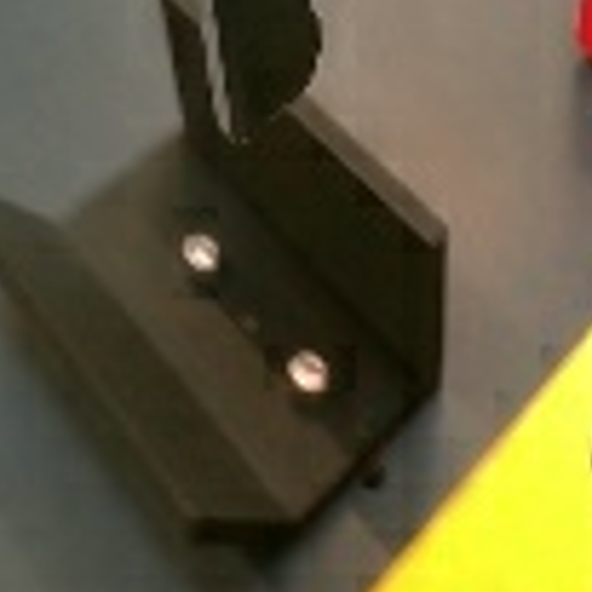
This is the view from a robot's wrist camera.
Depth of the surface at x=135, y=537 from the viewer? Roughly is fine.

The range from the camera to the surface at x=135, y=537 is 25 cm.

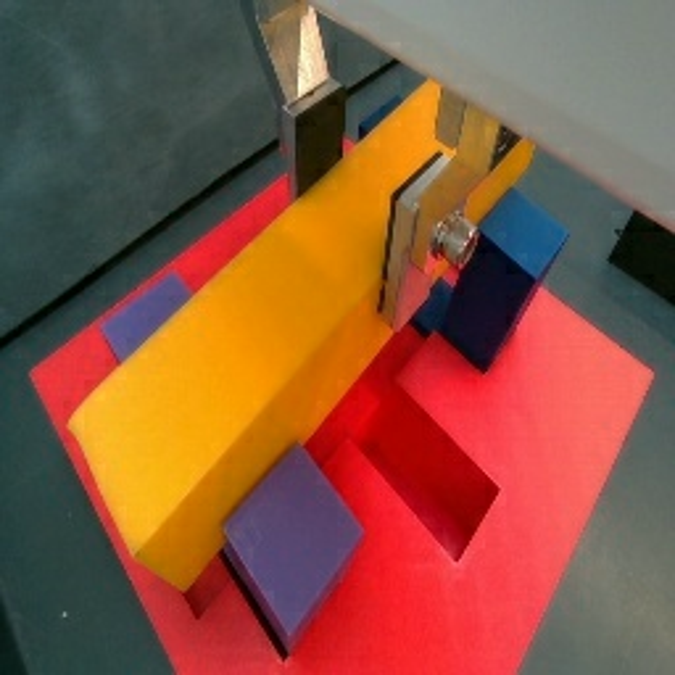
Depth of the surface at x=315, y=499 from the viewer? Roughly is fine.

The range from the camera to the surface at x=315, y=499 is 12 cm.

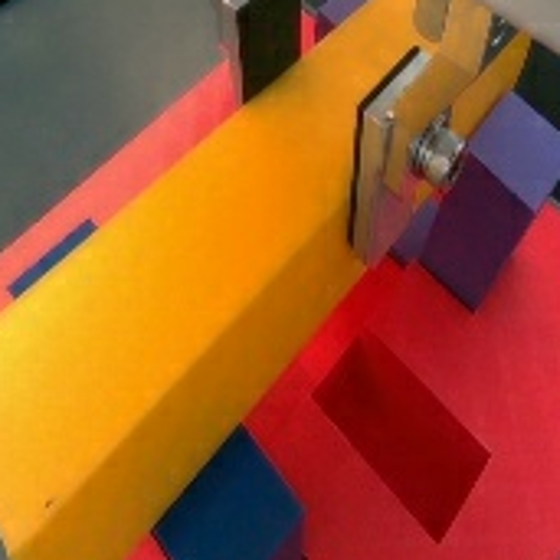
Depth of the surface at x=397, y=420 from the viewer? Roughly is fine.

The range from the camera to the surface at x=397, y=420 is 23 cm.

